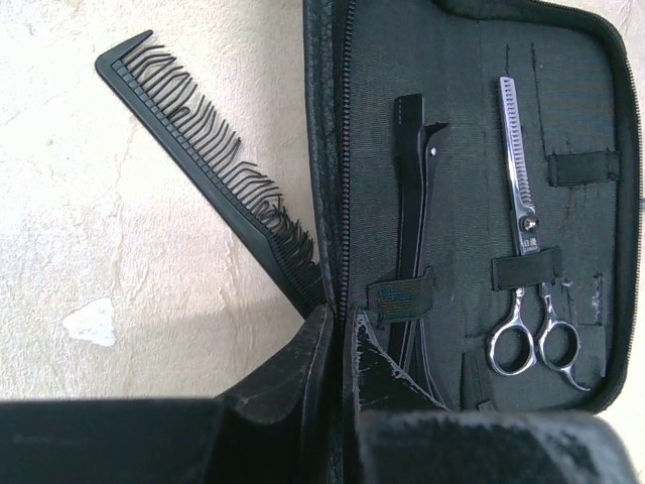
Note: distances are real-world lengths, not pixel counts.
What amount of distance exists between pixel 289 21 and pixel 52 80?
0.291 ft

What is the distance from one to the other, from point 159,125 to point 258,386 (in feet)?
0.392

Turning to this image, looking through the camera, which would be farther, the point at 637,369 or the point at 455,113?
the point at 637,369

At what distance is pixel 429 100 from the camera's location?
0.579ft

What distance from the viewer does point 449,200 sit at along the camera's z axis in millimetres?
187

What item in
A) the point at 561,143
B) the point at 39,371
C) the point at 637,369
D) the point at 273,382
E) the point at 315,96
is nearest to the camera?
the point at 273,382

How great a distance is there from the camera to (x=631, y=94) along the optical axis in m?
0.211

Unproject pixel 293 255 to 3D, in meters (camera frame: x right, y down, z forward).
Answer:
(-0.011, 0.006, 0.181)

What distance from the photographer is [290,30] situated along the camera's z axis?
0.179m

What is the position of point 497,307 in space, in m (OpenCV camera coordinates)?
(0.083, 0.031, 0.197)

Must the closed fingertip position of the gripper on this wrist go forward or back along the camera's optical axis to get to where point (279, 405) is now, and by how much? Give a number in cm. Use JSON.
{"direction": "back", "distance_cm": 7.8}

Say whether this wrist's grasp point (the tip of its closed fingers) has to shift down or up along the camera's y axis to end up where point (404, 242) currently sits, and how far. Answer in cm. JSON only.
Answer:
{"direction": "up", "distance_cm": 2.5}

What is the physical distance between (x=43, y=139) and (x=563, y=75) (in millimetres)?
226

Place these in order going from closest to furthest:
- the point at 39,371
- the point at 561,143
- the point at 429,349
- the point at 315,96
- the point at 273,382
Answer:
the point at 273,382 < the point at 315,96 < the point at 39,371 < the point at 429,349 < the point at 561,143

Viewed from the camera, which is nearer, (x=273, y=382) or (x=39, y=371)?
(x=273, y=382)

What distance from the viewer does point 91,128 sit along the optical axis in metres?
0.161

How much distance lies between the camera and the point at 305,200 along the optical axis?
0.601ft

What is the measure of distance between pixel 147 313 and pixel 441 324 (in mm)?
119

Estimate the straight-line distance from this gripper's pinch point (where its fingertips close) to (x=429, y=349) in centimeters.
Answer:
5.7

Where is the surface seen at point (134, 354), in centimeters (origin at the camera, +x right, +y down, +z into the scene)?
(-6.9, 4.2, 16.8)

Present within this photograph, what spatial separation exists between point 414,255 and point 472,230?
4.5 centimetres

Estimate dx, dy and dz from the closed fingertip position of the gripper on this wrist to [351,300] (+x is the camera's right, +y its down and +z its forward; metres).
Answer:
(0.003, -0.005, 0.001)

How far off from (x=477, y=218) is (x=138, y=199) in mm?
141

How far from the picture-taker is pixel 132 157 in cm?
16.5

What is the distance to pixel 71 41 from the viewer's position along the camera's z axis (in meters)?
0.159

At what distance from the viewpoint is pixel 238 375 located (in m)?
0.178

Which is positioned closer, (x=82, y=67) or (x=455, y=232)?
(x=82, y=67)
